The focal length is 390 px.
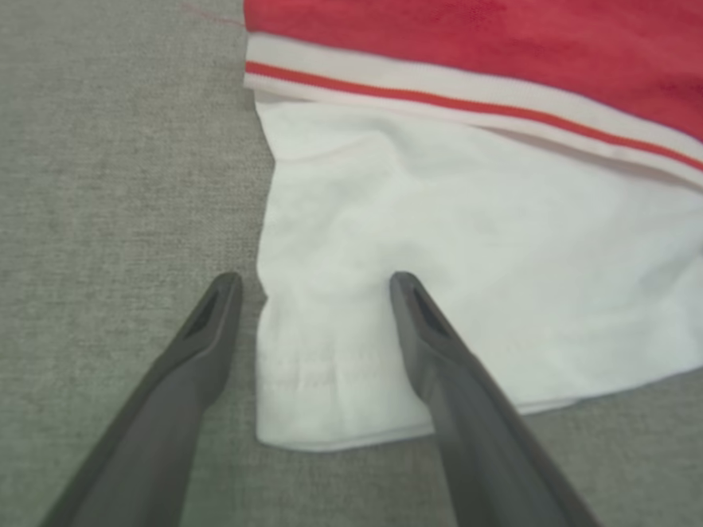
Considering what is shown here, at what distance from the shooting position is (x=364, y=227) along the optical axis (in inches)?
4.41

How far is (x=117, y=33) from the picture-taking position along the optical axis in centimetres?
15.8

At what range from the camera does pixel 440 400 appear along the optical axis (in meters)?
0.075

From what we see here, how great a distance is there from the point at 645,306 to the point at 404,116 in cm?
8.8

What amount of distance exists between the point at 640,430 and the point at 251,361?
9.6 centimetres

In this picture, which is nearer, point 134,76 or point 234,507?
point 234,507

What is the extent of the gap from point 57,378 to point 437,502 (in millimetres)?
93

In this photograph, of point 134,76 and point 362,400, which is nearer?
point 362,400

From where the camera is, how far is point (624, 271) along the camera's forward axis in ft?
0.360

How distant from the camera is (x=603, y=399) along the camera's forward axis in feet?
0.329

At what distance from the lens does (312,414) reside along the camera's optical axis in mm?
90

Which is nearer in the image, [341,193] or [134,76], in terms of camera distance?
[341,193]

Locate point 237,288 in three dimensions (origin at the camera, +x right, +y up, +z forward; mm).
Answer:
(-28, -6, 94)

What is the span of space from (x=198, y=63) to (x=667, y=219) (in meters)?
0.170

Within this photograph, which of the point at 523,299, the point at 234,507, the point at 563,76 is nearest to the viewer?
the point at 234,507

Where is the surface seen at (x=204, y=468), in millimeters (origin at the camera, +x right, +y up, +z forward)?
(-33, -46, 85)

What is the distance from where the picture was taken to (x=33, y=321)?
0.095 m

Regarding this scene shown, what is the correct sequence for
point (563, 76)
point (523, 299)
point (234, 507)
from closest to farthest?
point (234, 507), point (523, 299), point (563, 76)

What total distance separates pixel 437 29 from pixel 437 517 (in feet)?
0.454

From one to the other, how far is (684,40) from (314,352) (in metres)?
0.171

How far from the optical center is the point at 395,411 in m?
0.093

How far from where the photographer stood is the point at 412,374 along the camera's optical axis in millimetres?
87

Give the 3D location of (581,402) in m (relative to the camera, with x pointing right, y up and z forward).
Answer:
(0.057, -0.034, 0.100)
